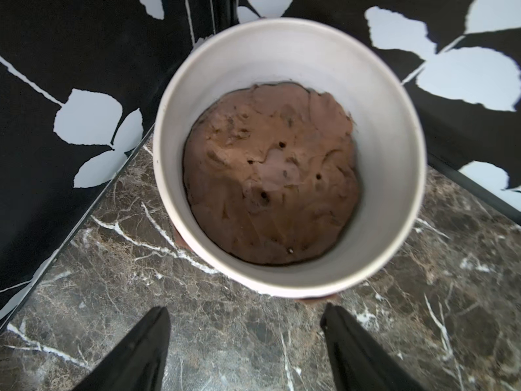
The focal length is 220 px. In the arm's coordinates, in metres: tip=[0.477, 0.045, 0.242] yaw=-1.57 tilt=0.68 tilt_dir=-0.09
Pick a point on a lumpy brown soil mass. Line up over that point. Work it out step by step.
Lumpy brown soil mass: pixel (270, 179)
Spot straight below the gripper: (241, 289)
Error right in the image ≈ 0.031 m
Error up in the image ≈ 0.085 m
Image right, in the arm's axes = (cos(yaw), sin(yaw)) = (cos(-1.57), sin(-1.57)) = (0.001, -1.000)
Image up, in the arm's axes = (-sin(yaw), cos(yaw)) = (1.000, 0.001)
Move = error right * image right + error up * image up = 0.031 * (0.001, -1.000) + 0.085 * (1.000, 0.001) = (0.085, -0.031) m
Target = tip + move = (0.477, 0.045) + (0.085, -0.031) = (0.562, 0.014) m
Distance to move = sqrt(0.085^2 + (-0.031)^2) = 0.090 m
Lined up to begin with (within 0.02 m)? 0.090 >= 0.02, so no
